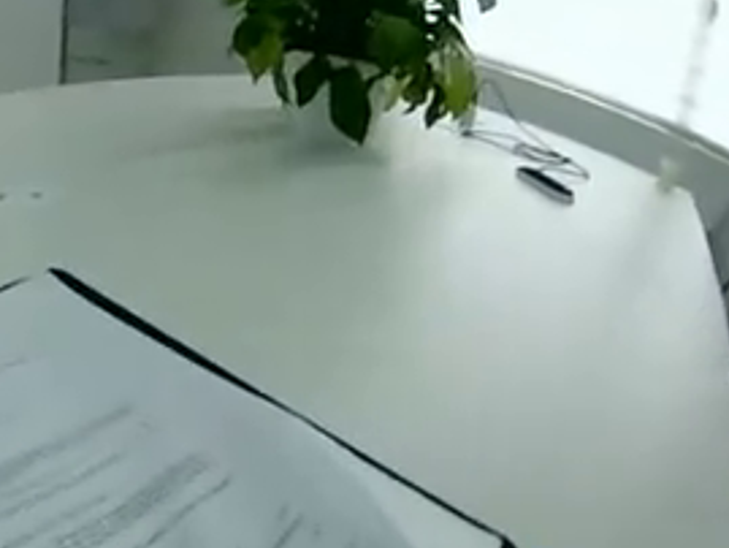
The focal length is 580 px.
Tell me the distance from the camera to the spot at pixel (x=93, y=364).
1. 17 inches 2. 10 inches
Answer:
2
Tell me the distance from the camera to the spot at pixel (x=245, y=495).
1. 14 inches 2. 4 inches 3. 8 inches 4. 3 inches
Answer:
3
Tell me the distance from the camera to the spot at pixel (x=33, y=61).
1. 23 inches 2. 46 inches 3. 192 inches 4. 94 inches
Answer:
4
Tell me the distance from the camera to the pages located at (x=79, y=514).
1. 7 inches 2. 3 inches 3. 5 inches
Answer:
1
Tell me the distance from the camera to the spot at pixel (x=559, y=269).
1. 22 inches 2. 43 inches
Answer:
1
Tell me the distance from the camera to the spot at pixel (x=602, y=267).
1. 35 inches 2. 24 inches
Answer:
2
